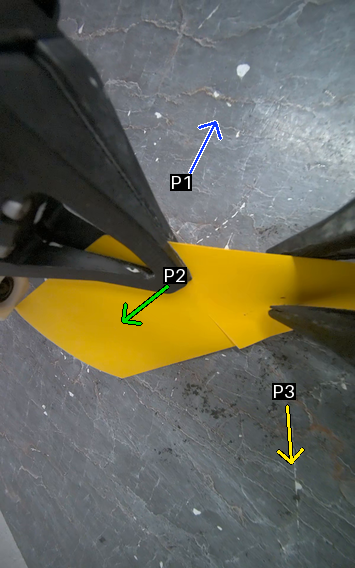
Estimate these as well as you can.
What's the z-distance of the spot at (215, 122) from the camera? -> About 12.8 cm
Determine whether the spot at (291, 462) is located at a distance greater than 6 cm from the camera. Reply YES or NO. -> YES
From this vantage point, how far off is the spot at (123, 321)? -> About 12.3 cm
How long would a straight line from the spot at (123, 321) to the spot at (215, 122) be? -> About 13.9 cm
